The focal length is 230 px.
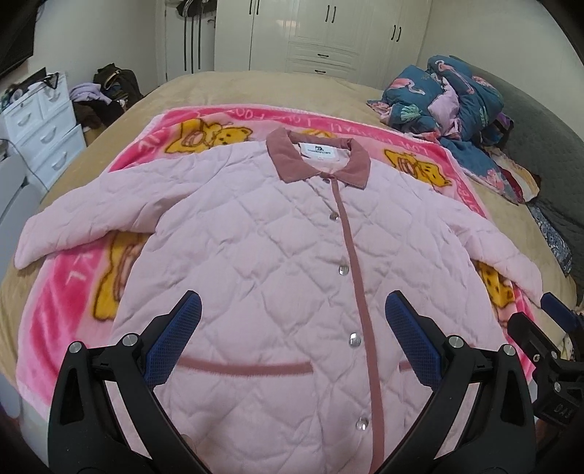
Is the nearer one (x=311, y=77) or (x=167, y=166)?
(x=167, y=166)

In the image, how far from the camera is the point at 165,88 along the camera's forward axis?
0.930m

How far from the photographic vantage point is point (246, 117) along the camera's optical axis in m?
0.614

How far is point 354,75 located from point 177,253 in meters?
2.796

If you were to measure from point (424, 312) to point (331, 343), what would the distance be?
0.141 m

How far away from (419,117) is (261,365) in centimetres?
100.7

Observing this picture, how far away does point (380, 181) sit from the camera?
1.460 ft

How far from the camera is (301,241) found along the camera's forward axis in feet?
1.044

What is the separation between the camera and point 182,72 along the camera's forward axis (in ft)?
7.539

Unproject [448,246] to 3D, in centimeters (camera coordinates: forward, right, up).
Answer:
(33.8, 28.5, -2.6)

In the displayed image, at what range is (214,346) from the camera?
0.659ft

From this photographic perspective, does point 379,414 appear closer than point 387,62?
Yes

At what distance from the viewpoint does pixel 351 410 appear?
17.0cm

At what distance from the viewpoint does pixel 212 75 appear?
1141 millimetres

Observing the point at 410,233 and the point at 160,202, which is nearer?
the point at 160,202

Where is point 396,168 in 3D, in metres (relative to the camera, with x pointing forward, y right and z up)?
(0.497, 0.257, 0.156)
